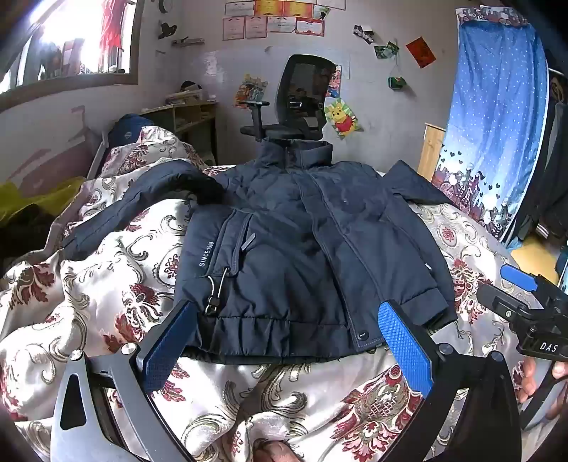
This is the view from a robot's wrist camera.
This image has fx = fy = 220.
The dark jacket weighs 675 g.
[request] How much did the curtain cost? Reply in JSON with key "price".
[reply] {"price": "can't tell from the photo"}
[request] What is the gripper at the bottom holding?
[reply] It isn't holding anything between its blue-padded fingers, though they are close to or touching the jacket.
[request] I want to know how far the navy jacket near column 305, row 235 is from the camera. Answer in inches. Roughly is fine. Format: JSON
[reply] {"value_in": 14}
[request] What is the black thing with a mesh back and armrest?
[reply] An office chair
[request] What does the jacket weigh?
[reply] 675 g
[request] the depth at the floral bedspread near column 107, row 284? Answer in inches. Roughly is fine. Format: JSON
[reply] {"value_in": 8}
